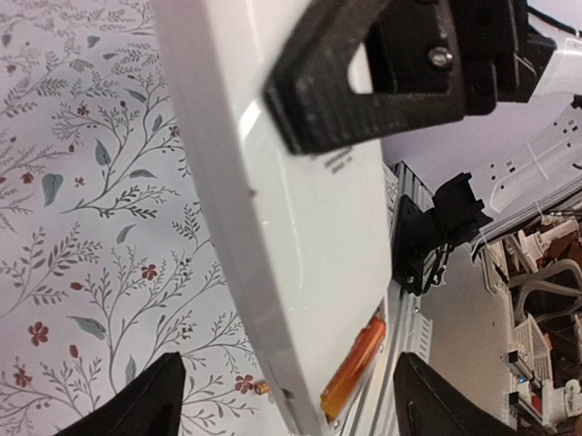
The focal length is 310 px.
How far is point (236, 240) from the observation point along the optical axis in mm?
51

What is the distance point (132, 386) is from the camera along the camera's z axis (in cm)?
6.8

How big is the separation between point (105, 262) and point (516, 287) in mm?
1861

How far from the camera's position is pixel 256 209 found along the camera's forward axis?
46 mm

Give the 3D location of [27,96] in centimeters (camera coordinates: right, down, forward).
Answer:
(-26.5, -11.9, 22.3)

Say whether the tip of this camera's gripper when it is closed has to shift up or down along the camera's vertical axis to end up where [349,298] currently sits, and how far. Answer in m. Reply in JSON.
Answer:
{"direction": "up", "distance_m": 0.031}

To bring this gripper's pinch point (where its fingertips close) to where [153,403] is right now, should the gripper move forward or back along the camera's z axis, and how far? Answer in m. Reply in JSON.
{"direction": "back", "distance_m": 0.024}

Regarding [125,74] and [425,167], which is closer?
[125,74]

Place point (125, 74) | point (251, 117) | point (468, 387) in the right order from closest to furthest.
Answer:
point (251, 117), point (125, 74), point (468, 387)

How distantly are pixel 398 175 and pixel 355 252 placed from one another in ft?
1.895

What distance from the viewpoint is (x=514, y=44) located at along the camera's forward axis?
74 mm

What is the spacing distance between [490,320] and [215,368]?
2.107 feet

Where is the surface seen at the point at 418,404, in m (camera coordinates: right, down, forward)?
(0.038, 0.056, 0.074)

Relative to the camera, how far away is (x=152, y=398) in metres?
0.069

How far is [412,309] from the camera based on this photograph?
414mm

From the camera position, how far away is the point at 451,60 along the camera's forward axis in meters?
0.076

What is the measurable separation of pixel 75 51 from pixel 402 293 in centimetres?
54.6

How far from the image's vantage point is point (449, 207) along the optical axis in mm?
407

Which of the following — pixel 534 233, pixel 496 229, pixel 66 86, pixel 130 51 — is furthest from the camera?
pixel 534 233

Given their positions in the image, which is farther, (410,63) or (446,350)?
(446,350)

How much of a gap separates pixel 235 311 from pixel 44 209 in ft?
0.617

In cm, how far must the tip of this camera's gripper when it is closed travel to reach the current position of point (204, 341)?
16.6

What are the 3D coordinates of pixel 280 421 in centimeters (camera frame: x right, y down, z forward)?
(-0.7, 18.5, 23.3)

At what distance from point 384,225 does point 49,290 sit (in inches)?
9.04

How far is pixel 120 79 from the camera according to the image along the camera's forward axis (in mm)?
305

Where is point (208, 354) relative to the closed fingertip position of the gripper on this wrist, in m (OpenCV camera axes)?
(-0.065, 0.063, 0.138)

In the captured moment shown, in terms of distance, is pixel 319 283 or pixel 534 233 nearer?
pixel 319 283
